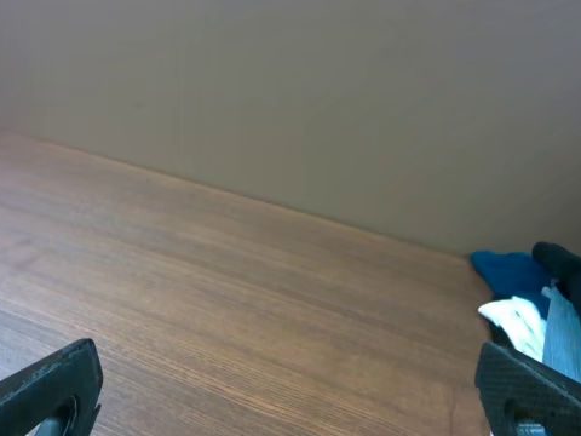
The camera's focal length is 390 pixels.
Checking: how far is pixel 298,102 from my camera right now?
Options: 47.5 inches | 5.4 inches | 23.0 inches | 11.1 inches
23.0 inches
Pixel 266,223 is how far from the camera?
Options: 23.6 inches | 15.2 inches
23.6 inches
Measured from the camera, is pixel 191,338 farther than pixel 258,107?
Options: No | Yes
No
Estimate the distance between the camera and pixel 141,361.
Options: 12.8 inches | 5.9 inches
12.8 inches
Nearer to camera: pixel 248,281, or pixel 469,376?
Options: pixel 469,376 | pixel 248,281
pixel 469,376
